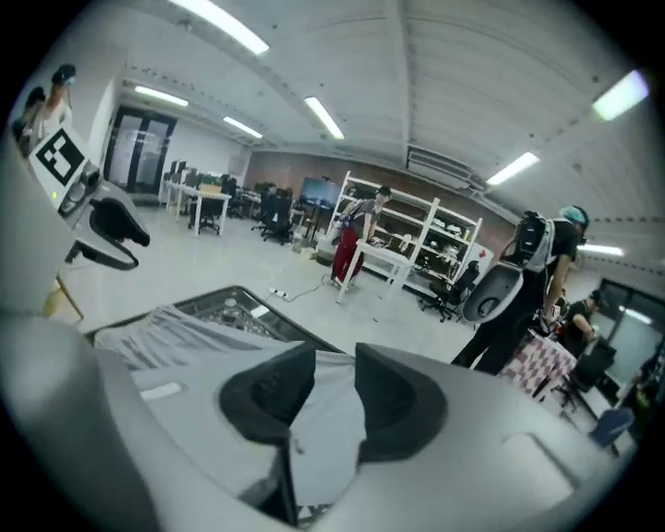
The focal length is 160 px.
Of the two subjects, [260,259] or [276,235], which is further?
[276,235]

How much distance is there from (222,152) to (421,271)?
732.7 centimetres

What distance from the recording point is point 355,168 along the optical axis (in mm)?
3694

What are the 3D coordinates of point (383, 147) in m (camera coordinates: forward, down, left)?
(2.958, -2.714, -1.137)

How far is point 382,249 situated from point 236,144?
6.499 metres

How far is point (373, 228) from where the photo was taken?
2.149 meters

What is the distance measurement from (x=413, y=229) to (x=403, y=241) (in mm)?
1403

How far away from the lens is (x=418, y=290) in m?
3.231

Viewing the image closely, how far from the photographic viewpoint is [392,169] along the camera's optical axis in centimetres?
335.2

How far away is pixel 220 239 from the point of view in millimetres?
2534

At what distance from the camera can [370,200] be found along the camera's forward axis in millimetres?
1870

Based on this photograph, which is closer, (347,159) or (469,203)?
(469,203)

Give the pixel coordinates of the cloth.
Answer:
(187, 334)

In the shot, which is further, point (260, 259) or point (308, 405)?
point (260, 259)

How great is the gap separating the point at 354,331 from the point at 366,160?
3987 millimetres

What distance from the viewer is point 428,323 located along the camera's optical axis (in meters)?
2.153

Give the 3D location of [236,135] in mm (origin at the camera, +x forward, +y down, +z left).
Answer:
(3824, -4407, 3290)

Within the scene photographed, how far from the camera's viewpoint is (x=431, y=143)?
218.1 centimetres
